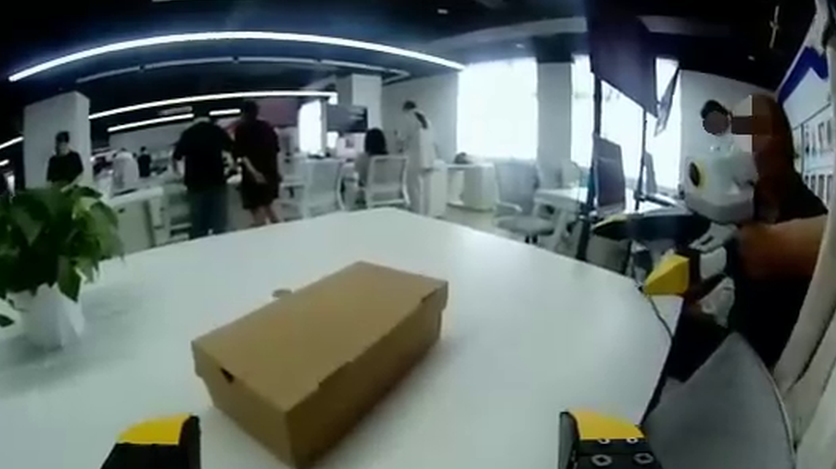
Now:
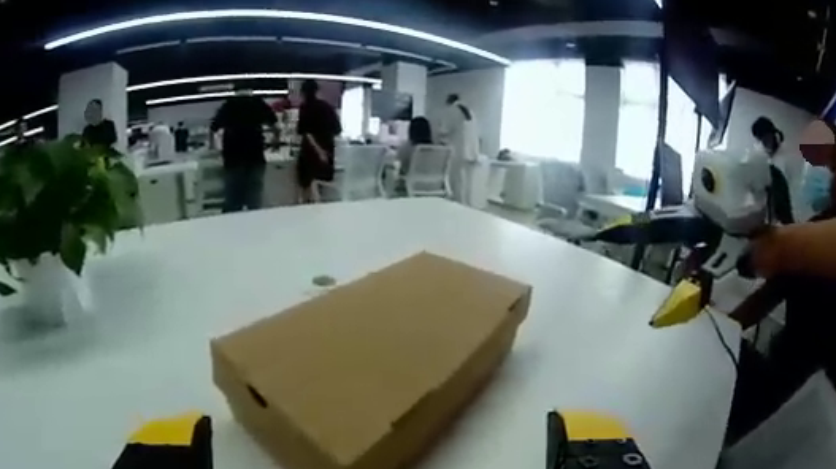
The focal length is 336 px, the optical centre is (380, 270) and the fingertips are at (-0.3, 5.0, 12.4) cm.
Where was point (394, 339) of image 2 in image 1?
[327, 328]
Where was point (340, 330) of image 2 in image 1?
[288, 324]
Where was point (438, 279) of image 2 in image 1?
[369, 281]
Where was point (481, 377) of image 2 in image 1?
[408, 355]
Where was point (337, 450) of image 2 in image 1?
[280, 401]
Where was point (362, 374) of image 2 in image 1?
[302, 353]
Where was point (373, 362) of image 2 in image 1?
[311, 344]
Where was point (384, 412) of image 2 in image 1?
[315, 376]
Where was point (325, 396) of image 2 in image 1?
[275, 369]
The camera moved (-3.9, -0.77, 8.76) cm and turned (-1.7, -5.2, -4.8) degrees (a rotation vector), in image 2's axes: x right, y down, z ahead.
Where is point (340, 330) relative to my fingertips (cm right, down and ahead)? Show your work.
Match in image 1: (288, 324)
Lens distortion: too large to triangulate
Depth ≈ 26.7 cm
Right of the camera = (x - centre x) · depth / focal length = (340 - 380) · 26.7 / 336 = -3.2 cm
Down from the camera = (y - centre y) · depth / focal length = (330 - 270) · 26.7 / 336 = 4.8 cm
From the fingertips = (right, down, depth) - fingertips = (-3.2, 4.8, 26.7) - (-0.3, 5.0, 12.4) = (-2.9, -0.2, 14.3) cm
Between the fingers? no
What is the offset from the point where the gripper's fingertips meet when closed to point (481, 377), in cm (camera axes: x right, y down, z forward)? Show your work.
Match in image 1: (408, 355)
Lens distortion: too large to triangulate
Depth ≈ 30.4 cm
Right of the camera ≈ 9.8 cm
Down from the camera ≈ 10.5 cm
From the fingertips = (right, down, depth) - fingertips = (9.8, 10.5, 30.4) - (-0.3, 5.0, 12.4) = (10.1, 5.5, 18.0) cm
Between the fingers? no
